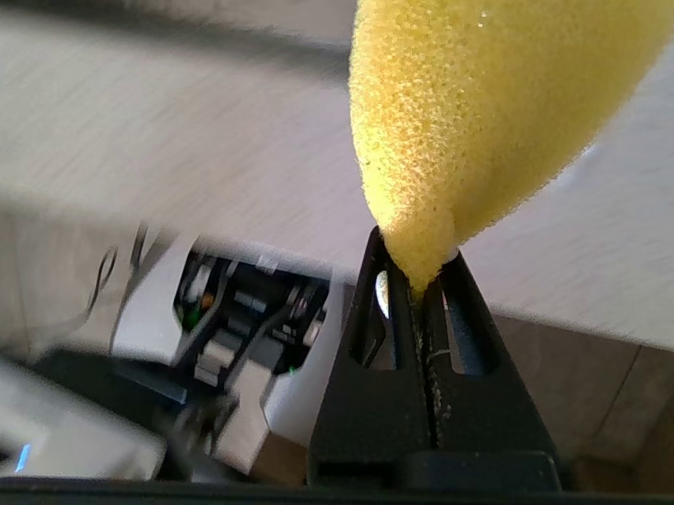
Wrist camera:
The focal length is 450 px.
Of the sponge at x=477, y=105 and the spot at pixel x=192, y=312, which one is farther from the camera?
the spot at pixel x=192, y=312
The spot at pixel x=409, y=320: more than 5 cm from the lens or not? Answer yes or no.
yes
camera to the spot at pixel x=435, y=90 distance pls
8.0 cm
